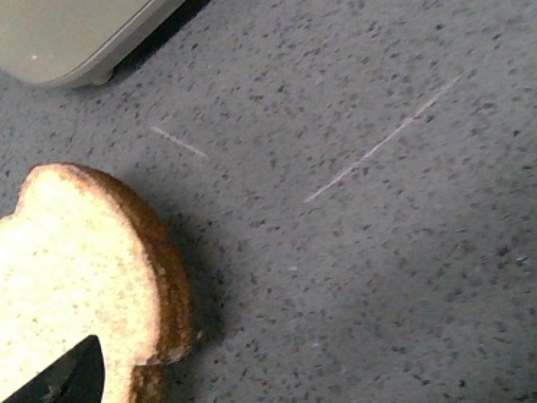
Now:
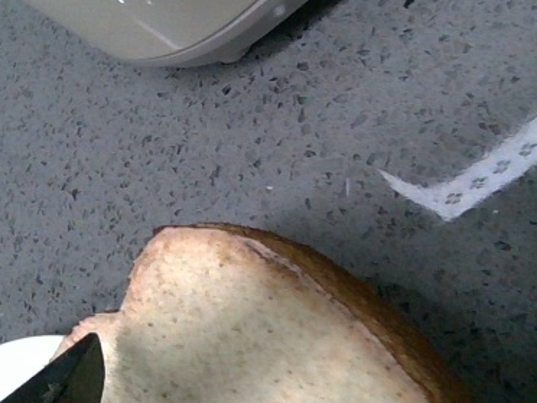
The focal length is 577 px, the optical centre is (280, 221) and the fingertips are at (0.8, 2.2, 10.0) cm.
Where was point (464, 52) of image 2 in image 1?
[217, 74]
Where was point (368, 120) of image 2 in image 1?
[169, 115]
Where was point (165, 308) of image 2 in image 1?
[36, 208]
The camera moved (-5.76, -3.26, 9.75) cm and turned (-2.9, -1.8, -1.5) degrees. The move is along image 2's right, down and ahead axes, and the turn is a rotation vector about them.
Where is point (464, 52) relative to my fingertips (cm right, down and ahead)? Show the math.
Match in image 1: (217, 74)
Lens distortion: small
Without the rotation = (217, 74) rotated by (2.9, 1.8, 1.5) degrees = (239, 42)
Parallax in x = 239 - 464 = -225 px
Pixels from centre = 239 - 280 = -41 px
Depth = (focal length * move right - pixels from centre * move ahead) / parallax = (577 * (-5.76) - (-41) * 9.75) / (-225) = (-3323.52 - (-399.75)) / (-225) = -2923.77 / (-225) = 13.0 cm
Right of the camera = (x - centre x) * depth / focal length = (464 - 280) * 13.0 / 577 = 4.1 cm
Down from the camera = (y - centre y) * depth / focal length = (52 - 221) * 13.0 / 577 = -3.8 cm
From the fingertips = (right, down, depth) - fingertips = (4.1, -3.8, 13.0) - (0.8, 2.2, 10.0) = (3.3, -6.0, 3.0) cm
If I closed now, would that point be between the fingertips? no
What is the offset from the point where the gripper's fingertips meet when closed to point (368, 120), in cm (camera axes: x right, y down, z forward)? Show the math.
Match in image 1: (169, 115)
Lens distortion: small
Without the rotation = (169, 115) rotated by (2.9, 1.8, 1.5) degrees = (190, 83)
Parallax in x = 190 - 368 = -178 px
Pixels from centre = 190 - 280 = -90 px
Depth = (focal length * move right - pixels from centre * move ahead) / parallax = (577 * (-5.76) - (-90) * 9.75) / (-178) = (-3323.52 - (-877.5)) / (-178) = -2446.02 / (-178) = 13.7 cm
Right of the camera = (x - centre x) * depth / focal length = (368 - 280) * 13.7 / 577 = 2.1 cm
Down from the camera = (y - centre y) * depth / focal length = (120 - 221) * 13.7 / 577 = -2.4 cm
From the fingertips = (right, down, depth) - fingertips = (2.1, -2.4, 13.7) - (0.8, 2.2, 10.0) = (1.3, -4.6, 3.7) cm
If I closed now, would that point be between the fingertips? no
